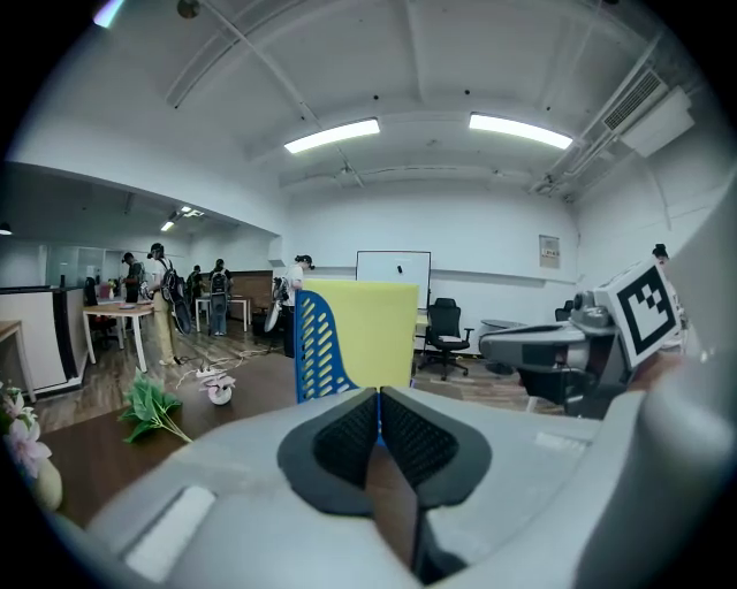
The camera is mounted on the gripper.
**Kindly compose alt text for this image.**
A fisheye view past dark gripper fingers shows a yellow and blue object on a table in a busy workspace.

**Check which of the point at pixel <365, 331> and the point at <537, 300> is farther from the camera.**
the point at <537, 300>

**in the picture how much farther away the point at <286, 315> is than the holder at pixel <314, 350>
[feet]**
6.3 ft

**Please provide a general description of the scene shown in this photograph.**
The photograph shows a wide fisheye view of a white-walled indoor workspace, with a gripper with dark, textured fingers in the foreground. A yellow and blue object with slotted openings stands just beyond the fingers, and flowers and a leafy green sprig lie on a dark brown tabletop to the left. Several people, tables, office chairs and a whiteboard are visible in the background.

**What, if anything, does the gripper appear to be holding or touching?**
Possibly the yellow and blue object.

